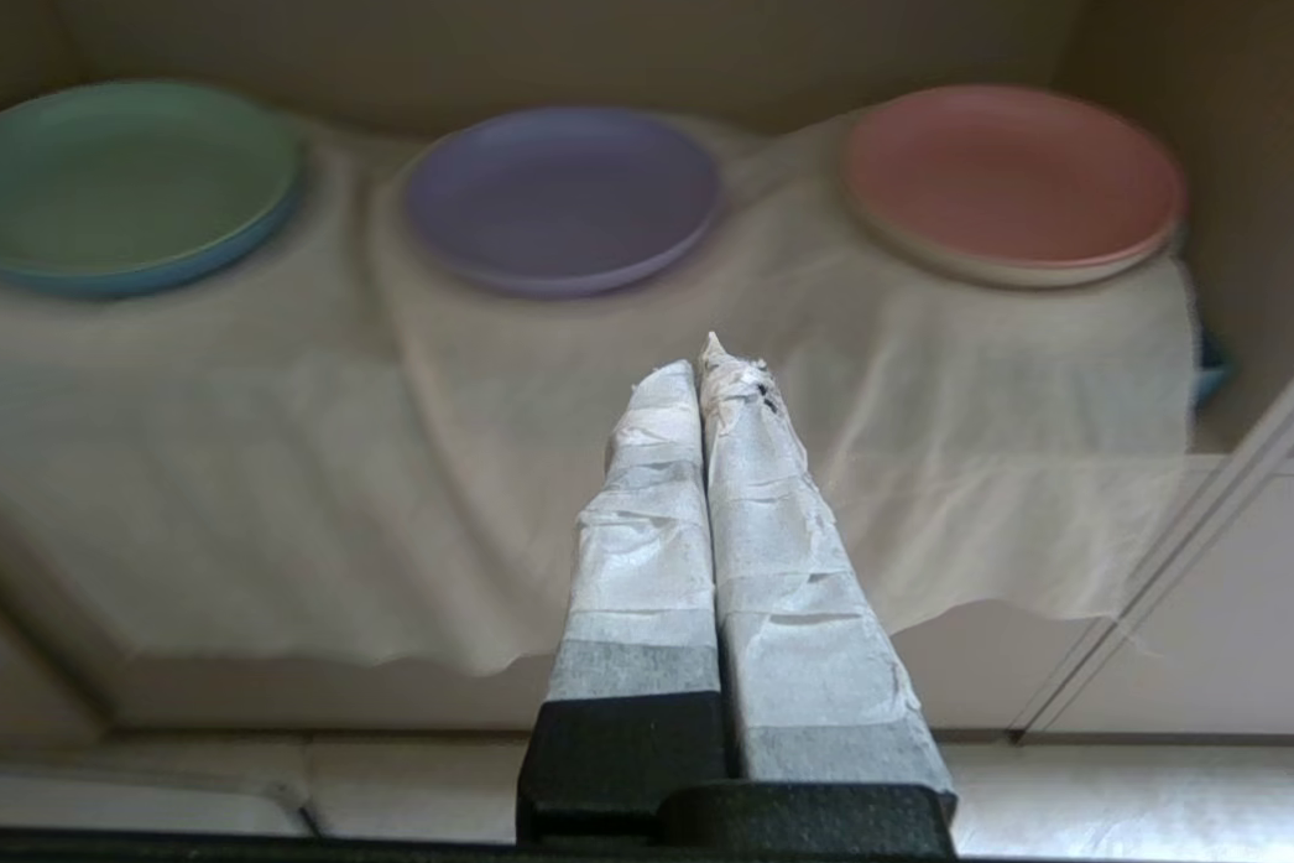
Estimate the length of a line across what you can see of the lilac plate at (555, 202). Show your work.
Physical size ≈ 19.3 cm
Opposite edges: (404, 209), (722, 196)
Size in pixels = √((722 - 404)² + (209 - 196)²) = 318 px
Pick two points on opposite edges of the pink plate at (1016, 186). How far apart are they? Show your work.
Physical size ≈ 19.8 cm
Opposite edges: (839, 167), (1187, 205)
Size in pixels = √((1187 - 839)² + (205 - 167)²) = 350 px
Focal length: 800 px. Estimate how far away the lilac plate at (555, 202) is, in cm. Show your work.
Depth = focal length × physical size / size in pixels = 800 × 19.3 / 318 = 48.6 cm
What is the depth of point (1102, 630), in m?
0.621
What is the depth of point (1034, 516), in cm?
48.8
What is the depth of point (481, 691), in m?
0.683
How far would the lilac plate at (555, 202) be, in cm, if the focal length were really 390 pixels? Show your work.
Depth = focal length × physical size / size in pixels = 390 × 19.3 / 318 = 23.7 cm
